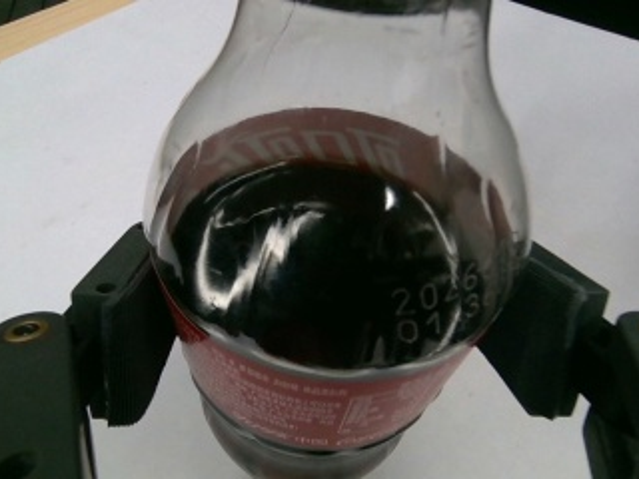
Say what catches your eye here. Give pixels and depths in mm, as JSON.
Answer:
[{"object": "bottle", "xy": [334, 248], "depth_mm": 63}]

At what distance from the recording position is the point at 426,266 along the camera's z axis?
0.207 ft

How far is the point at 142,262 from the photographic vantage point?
8.1 centimetres

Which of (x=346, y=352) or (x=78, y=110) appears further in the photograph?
(x=78, y=110)

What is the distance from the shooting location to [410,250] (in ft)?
0.207

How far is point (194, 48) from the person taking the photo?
348 mm

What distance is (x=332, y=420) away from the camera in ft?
0.234

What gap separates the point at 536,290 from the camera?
8.6cm

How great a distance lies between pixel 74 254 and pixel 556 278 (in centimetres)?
22.3

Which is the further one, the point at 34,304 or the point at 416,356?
the point at 34,304

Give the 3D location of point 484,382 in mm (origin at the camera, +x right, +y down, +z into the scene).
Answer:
(75, 65, 204)

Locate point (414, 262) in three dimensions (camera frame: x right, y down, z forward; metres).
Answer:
(0.013, 0.003, 0.063)

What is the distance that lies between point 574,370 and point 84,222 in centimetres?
23.8

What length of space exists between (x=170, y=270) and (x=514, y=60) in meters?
0.393

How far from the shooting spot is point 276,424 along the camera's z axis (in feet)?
0.244

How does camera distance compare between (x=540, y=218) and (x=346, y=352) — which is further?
(x=540, y=218)

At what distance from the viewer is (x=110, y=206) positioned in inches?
9.59
